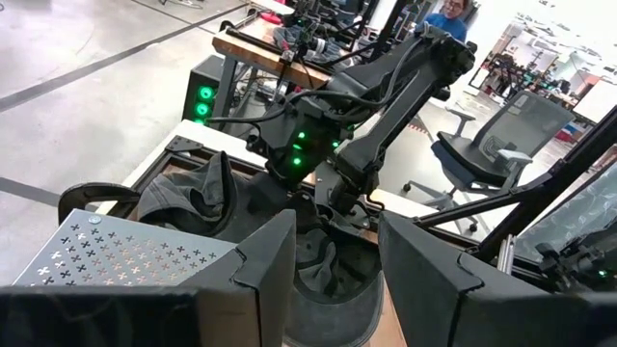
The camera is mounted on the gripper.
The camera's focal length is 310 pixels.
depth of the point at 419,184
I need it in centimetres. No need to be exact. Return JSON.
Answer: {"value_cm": 292}
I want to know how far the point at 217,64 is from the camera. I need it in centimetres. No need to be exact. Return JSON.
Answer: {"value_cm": 221}
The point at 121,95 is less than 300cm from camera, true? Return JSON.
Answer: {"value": true}
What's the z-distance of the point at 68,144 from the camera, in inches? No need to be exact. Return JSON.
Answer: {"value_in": 68}
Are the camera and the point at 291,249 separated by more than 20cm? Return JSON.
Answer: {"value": false}
